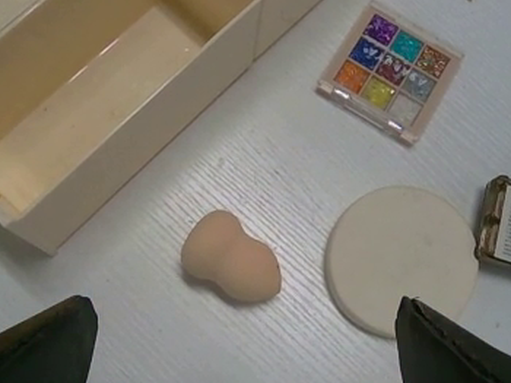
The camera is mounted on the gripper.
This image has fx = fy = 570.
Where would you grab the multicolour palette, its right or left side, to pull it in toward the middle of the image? left
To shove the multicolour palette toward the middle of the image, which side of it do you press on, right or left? right
